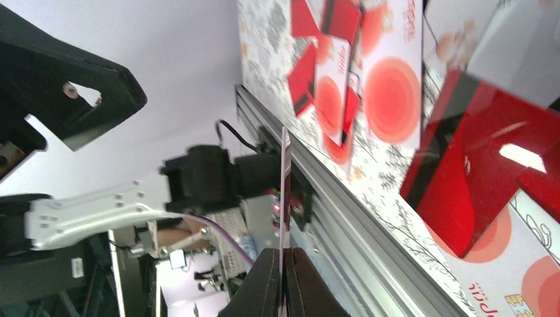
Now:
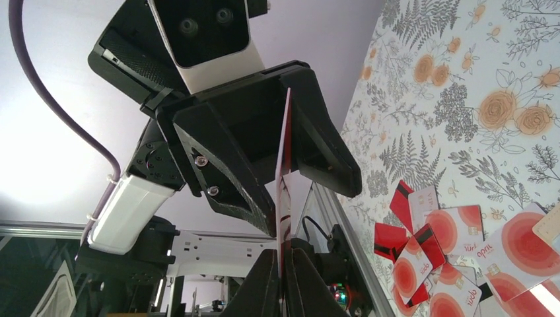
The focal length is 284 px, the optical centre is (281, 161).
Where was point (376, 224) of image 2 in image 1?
[288, 79]
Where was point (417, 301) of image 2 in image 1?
[349, 123]
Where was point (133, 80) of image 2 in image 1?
moved
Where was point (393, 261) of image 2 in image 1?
[313, 100]
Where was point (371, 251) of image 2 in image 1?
[293, 119]
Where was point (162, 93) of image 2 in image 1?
out of view
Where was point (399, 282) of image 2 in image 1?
[325, 121]
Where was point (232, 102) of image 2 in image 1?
moved
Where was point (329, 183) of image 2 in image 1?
moved
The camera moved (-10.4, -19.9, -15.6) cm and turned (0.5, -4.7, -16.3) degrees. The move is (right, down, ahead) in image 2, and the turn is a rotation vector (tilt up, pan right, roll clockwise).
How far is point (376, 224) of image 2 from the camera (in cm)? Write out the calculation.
In image 1: (288, 79)
Lens distortion: small
Without the rotation = (288, 79) rotated by (-0.5, 4.7, 16.3) degrees = (334, 90)
Parallax in y = 90 − 224 = -134 px
Pixels from centre = 90 − 161 = -71 px
Depth = (focal length × move down − pixels from centre × move ahead) / parallax = (284 × (-19.9) − (-71) × (-15.6)) / (-134) = (-5651.6 − 1107.6) / (-134) = -6759.2 / (-134) = 50.4 cm
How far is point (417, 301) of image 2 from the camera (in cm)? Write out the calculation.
In image 1: (349, 123)
Lens distortion: small
Without the rotation = (349, 123) rotated by (-0.5, 4.7, 16.3) degrees = (382, 149)
Parallax in y = 149 − 301 = -152 px
Pixels from centre = 149 − 161 = -12 px
Depth = (focal length × move down − pixels from centre × move ahead) / parallax = (284 × (-19.9) − (-12) × (-15.6)) / (-152) = (-5651.6 − 187.2) / (-152) = -5838.8 / (-152) = 38.4 cm
